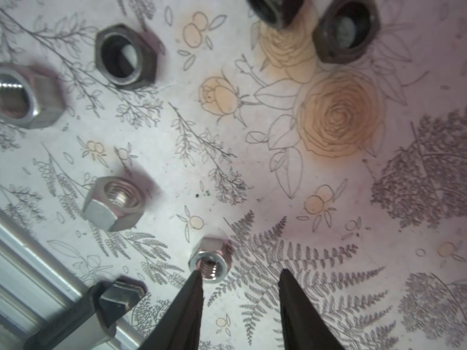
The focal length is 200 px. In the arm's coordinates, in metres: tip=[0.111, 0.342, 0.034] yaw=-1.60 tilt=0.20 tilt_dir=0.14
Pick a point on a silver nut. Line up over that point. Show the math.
Silver nut: pixel (23, 95)
Going straight down, the gripper lands at: (240, 249)
Error right in the picture ≈ -0.096 m
Error up in the picture ≈ 0.081 m
Picture right, in the arm's axes = (cos(yaw), sin(yaw)) = (cos(-1.60), sin(-1.60)) = (-0.029, -1.000)
Picture up, in the arm's axes = (-sin(yaw), cos(yaw)) = (1.000, -0.029)
Move = error right × picture right + error up × picture up = -0.096 × (-0.029, -1.000) + 0.081 × (1.000, -0.029) = (0.084, 0.094) m
Target = tip + move = (0.111, 0.342) + (0.084, 0.094) = (0.195, 0.436) m
Distance to move = √(0.084² + 0.094²) = 0.126 m
Lined up already (within 0.02 m)? 0.126 ≥ 0.02, so no
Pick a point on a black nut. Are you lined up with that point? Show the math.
Black nut: pixel (344, 33)
Going straight down, the gripper lands at: (240, 249)
Error right in the picture ≈ 0.046 m
Error up in the picture ≈ 0.104 m
Picture right, in the arm's axes = (cos(yaw), sin(yaw)) = (cos(-1.60), sin(-1.60)) = (-0.029, -1.000)
Picture up, in the arm's axes = (-sin(yaw), cos(yaw)) = (1.000, -0.029)
Move = error right × picture right + error up × picture up = 0.046 × (-0.029, -1.000) + 0.104 × (1.000, -0.029) = (0.103, -0.049) m
Target = tip + move = (0.111, 0.342) + (0.103, -0.049) = (0.214, 0.293) m
Distance to move = √(0.103² + (-0.049)²) = 0.114 m
Lined up (within 0.02 m)? 0.114 ≥ 0.02, so no
